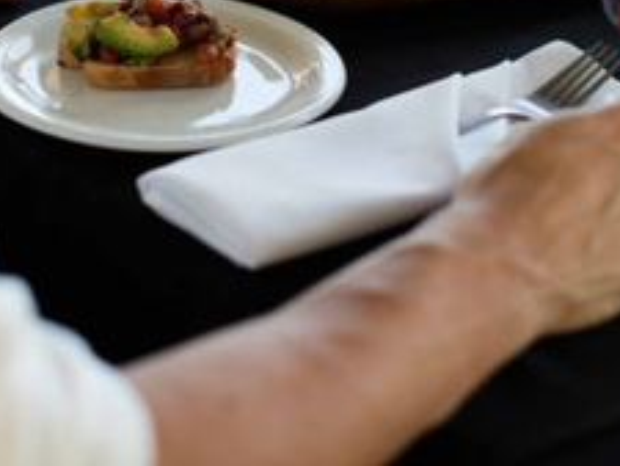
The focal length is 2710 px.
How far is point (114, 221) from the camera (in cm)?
118.1
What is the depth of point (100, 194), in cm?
119.6
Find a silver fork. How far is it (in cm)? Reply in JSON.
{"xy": [558, 89], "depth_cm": 127.4}
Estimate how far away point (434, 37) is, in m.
1.380
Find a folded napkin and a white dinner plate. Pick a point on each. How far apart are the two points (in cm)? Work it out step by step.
Folded napkin: pixel (348, 169), depth ≈ 118.9 cm
White dinner plate: pixel (163, 114), depth ≈ 126.2 cm
Offset across the image ≈ 8.7 cm
Depth offset = 126.2 - 118.9 = 7.3 cm
Total distance = sqrt(offset across the image^2 + depth offset^2) = sqrt(8.7^2 + 7.3^2) = 11.4 cm
